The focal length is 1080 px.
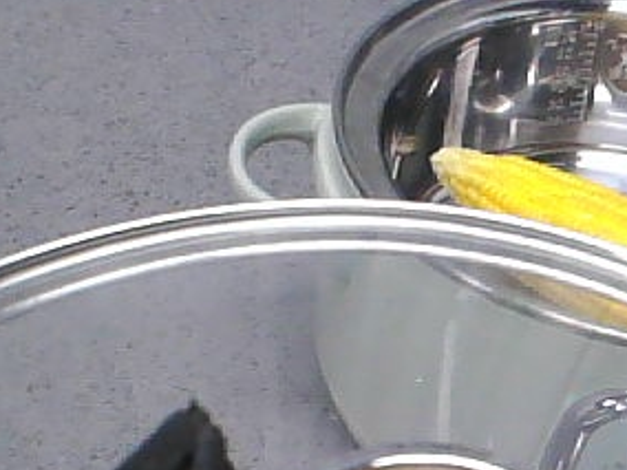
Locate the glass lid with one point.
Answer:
(405, 248)

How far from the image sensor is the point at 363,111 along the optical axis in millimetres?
383

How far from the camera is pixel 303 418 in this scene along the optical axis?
445 mm

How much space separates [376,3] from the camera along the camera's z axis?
719 millimetres

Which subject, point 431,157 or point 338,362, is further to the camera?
point 431,157

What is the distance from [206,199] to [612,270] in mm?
378

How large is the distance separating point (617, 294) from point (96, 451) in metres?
0.281

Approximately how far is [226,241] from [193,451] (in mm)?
89

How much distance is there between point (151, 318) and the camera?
19.44 inches

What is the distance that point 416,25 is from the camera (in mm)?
431

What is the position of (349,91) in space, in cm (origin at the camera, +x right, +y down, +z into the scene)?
(1.3, -5.1, 38.9)

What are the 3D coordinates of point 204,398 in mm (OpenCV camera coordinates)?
(-45, 68, 456)

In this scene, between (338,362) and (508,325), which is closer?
(508,325)

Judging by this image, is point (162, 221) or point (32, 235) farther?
point (32, 235)

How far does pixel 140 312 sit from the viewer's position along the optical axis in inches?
19.60

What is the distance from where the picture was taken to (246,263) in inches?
20.52

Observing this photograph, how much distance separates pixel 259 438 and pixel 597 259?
0.853 ft

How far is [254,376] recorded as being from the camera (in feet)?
1.527
